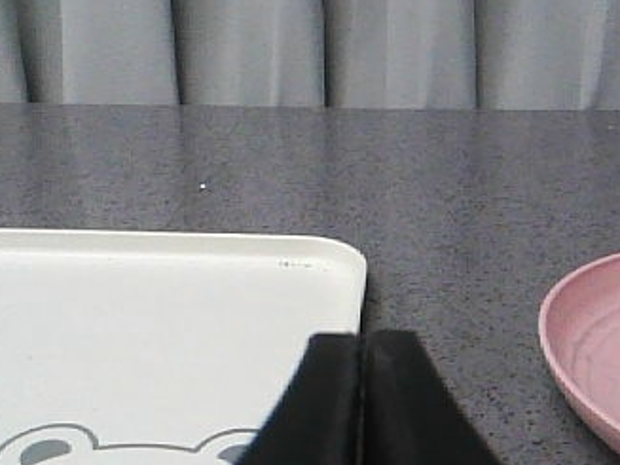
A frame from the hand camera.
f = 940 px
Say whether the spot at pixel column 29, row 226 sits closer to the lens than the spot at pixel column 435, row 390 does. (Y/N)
N
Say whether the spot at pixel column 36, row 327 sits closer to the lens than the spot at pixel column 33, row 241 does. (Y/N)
Y
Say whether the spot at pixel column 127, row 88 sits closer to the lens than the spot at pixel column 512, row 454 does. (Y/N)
N
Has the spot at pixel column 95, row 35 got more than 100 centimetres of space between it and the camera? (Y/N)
N
